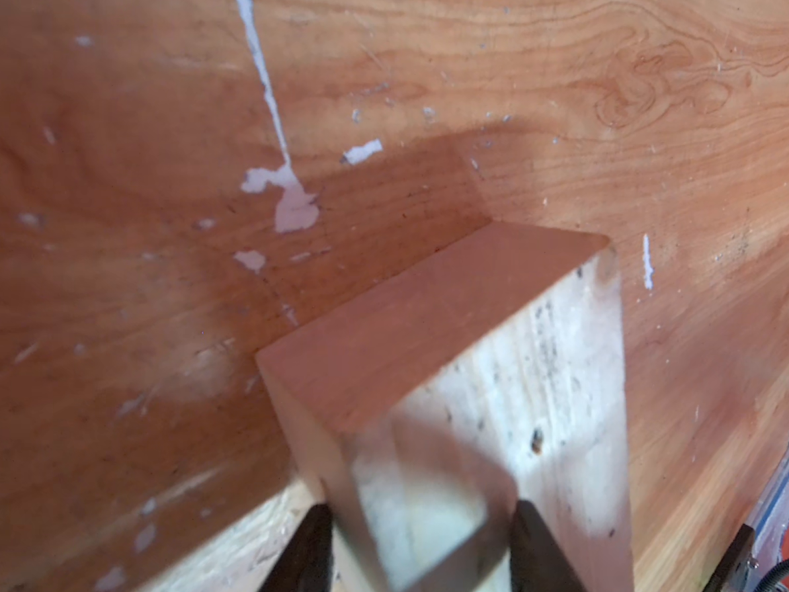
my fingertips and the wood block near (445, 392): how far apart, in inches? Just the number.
1.5

